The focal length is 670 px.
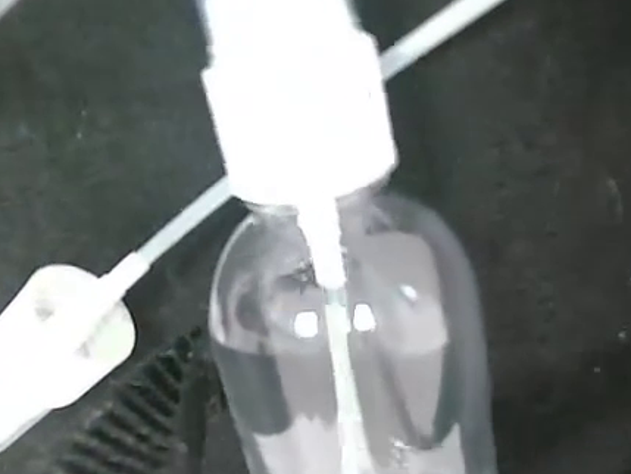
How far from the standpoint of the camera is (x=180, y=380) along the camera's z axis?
10.9cm

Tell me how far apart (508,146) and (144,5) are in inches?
2.48

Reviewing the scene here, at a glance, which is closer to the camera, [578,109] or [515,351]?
[578,109]

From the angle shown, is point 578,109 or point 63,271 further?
point 63,271

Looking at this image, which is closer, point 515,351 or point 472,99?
point 472,99

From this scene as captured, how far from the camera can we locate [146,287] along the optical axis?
13.0 centimetres

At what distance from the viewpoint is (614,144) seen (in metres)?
0.110

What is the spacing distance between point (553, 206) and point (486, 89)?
0.079ft

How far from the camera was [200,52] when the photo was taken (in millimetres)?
109

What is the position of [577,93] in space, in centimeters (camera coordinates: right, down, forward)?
(4.1, -2.2, 10.7)

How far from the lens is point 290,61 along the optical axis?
0.310 feet

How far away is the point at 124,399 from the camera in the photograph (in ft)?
0.339

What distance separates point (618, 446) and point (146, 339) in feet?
0.321

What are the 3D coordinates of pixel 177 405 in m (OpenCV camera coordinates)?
(-0.022, 0.027, 0.105)

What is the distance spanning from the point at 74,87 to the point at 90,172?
0.015 m

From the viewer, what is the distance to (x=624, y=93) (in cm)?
10.6

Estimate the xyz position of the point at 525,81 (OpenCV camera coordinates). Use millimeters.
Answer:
(33, -24, 107)

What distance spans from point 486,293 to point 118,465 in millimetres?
70

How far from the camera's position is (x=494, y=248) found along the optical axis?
4.71 inches

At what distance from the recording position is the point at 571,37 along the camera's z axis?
10.3 cm

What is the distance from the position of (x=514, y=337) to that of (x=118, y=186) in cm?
7.9
